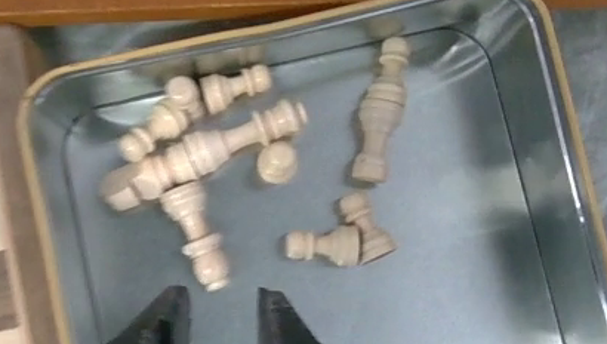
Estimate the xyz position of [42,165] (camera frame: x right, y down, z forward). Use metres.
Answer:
(-0.092, -0.002, 0.219)

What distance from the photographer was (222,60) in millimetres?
243

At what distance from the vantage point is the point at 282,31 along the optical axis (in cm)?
22.6

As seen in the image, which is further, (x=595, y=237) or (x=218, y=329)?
(x=218, y=329)

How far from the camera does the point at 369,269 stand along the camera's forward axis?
26.4 centimetres

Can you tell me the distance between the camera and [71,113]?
0.249m

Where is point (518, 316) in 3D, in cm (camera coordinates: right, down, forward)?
(8.7, 5.9, 26.6)

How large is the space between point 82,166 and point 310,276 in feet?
0.341

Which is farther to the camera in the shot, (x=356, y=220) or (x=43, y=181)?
(x=356, y=220)

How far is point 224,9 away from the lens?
25.6 cm

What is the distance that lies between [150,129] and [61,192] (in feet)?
0.137

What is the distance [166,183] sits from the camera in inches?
9.72

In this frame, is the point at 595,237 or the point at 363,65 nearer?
the point at 595,237

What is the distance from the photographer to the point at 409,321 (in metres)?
0.263

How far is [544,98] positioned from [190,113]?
13.2 cm

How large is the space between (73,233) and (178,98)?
6.8 centimetres

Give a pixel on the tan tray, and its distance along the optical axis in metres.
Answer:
(496, 301), 0.266 metres

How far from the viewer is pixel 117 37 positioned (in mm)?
273
